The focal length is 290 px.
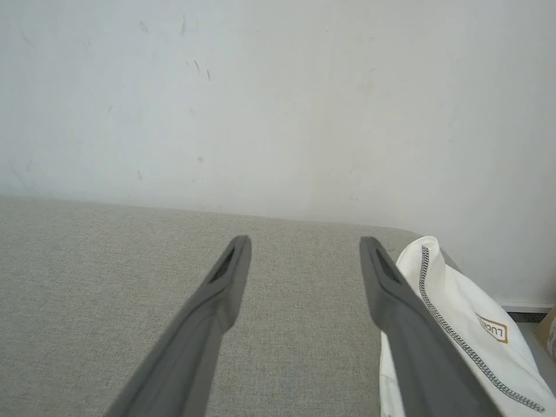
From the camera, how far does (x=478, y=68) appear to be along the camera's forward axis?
436mm

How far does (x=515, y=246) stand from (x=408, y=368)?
0.767 m

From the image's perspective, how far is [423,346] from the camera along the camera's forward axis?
61mm

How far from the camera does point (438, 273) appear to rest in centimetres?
30.7

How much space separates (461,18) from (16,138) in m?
0.821

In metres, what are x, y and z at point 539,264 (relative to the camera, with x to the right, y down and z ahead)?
(0.649, 0.141, 0.639)

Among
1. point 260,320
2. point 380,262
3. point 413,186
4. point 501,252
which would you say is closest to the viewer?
point 380,262

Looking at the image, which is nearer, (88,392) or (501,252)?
(88,392)

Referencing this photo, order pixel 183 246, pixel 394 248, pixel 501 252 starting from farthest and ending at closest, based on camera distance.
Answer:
pixel 501 252, pixel 394 248, pixel 183 246

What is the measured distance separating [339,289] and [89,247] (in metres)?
0.305

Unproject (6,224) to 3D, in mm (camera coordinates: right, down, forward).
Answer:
(-362, 21, 402)

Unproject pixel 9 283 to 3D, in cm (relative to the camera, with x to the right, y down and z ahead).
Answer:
(-26.9, 7.5, 30.1)

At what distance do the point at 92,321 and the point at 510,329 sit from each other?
415mm

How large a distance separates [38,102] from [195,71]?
0.985ft

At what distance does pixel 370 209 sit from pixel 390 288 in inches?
21.42

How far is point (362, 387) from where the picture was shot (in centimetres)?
23.6

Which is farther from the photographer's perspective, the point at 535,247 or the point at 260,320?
the point at 535,247

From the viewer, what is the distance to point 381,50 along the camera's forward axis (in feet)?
1.438

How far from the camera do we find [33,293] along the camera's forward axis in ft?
0.957

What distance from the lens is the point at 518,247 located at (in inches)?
24.25

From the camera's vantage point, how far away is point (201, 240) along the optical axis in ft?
1.282

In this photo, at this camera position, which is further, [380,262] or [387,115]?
[387,115]

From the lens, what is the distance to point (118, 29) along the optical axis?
459mm
